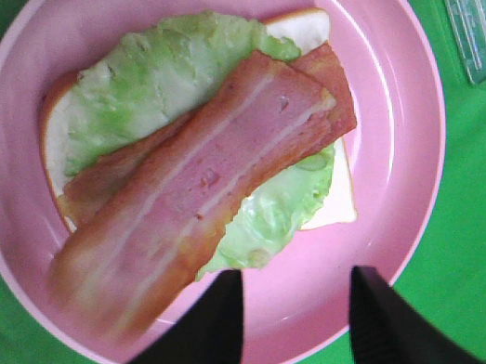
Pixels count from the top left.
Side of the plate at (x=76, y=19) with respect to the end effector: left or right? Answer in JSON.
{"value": "left"}
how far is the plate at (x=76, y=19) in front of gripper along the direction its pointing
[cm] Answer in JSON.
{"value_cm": 8.1}
